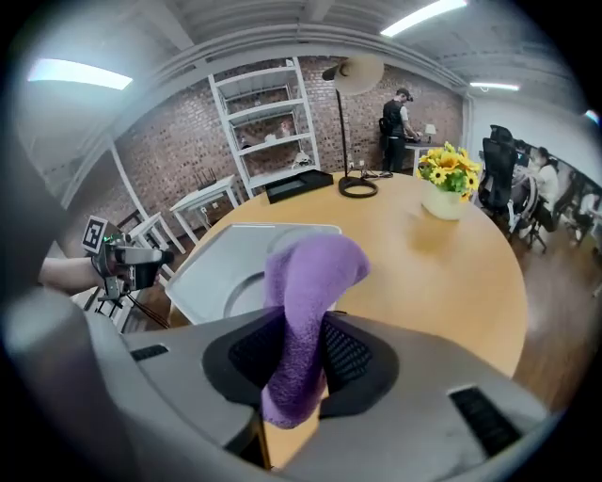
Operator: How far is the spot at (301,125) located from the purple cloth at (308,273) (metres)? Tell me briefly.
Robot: About 2.58 metres apart.
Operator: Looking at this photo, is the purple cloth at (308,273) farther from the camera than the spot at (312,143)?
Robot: No.
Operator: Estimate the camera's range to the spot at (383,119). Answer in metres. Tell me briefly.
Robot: Around 1.64 metres.
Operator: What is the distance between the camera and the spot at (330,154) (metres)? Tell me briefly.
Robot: Estimated at 2.28 metres.
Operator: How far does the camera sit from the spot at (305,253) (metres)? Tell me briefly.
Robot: Roughly 0.10 metres from the viewpoint.
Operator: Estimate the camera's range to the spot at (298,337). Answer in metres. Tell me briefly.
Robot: Roughly 0.08 metres.
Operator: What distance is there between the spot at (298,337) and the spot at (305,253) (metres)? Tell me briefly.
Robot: About 0.06 metres, straight-line.
